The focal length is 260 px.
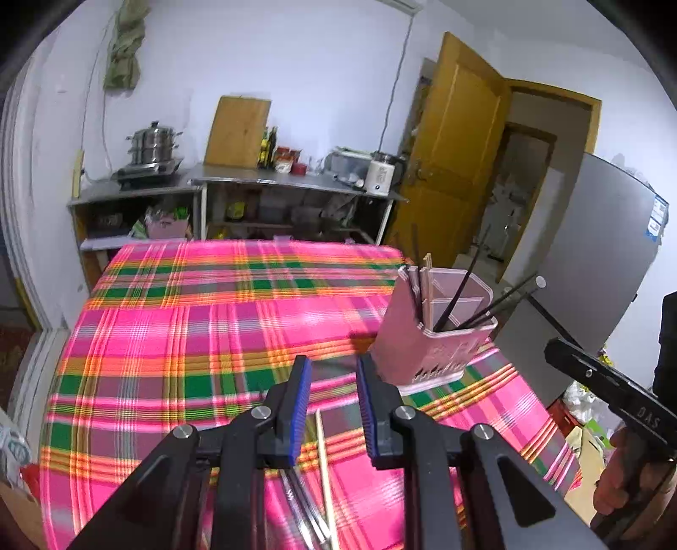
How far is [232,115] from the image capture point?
114.8cm

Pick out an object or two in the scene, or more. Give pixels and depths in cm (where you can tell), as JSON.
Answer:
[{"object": "grey fridge", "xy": [593, 254]}, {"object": "steel counter", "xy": [254, 182], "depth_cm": 108.5}, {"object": "wooden chopstick", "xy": [324, 466], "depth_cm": 22.6}, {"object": "pink utensil basket", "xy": [436, 339], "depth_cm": 27.5}, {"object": "yellow door", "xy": [457, 161], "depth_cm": 148.8}, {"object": "plaid-covered table", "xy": [169, 339], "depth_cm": 30.7}]

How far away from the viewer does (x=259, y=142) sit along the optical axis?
1.276 metres

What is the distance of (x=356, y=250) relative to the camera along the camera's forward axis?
0.697 meters

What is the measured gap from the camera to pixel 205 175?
102.9 cm

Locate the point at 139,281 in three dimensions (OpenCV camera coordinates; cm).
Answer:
(-36.4, -2.7, 38.2)

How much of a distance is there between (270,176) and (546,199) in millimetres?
2823

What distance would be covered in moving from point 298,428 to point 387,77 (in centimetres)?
199.4

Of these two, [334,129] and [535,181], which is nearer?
[334,129]

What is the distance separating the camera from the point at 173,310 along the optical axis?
13.86 inches

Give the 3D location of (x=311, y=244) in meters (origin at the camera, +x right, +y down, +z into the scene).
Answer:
(-0.063, -0.131, 0.658)

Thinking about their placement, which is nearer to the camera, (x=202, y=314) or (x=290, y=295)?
(x=202, y=314)

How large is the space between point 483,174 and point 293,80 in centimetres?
154.8

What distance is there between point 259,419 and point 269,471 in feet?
0.651

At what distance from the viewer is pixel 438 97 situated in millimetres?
1144

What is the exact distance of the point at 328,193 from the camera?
158.2 cm

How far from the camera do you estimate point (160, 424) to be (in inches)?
8.28

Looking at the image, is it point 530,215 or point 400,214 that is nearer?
point 400,214
